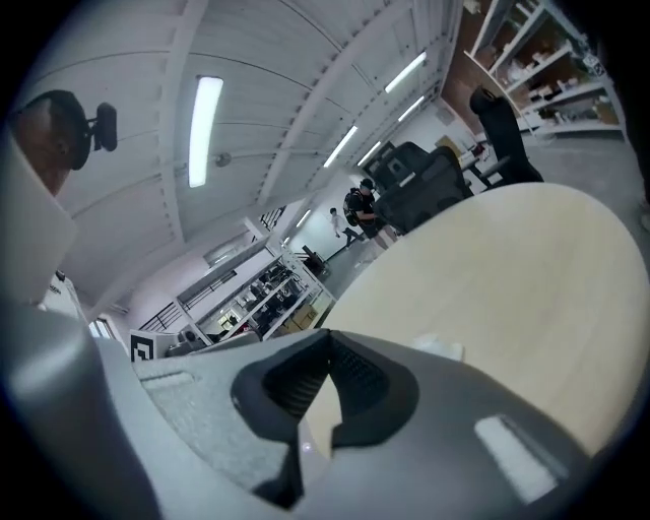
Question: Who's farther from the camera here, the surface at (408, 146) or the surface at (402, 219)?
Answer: surface at (402, 219)

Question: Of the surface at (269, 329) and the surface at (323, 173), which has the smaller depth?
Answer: surface at (269, 329)

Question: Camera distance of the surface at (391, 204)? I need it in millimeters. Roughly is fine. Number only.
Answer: 683

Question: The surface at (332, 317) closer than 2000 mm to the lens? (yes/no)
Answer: yes

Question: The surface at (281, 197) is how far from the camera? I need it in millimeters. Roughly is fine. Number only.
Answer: 3445

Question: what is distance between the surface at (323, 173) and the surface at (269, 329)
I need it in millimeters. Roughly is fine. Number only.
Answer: 3954

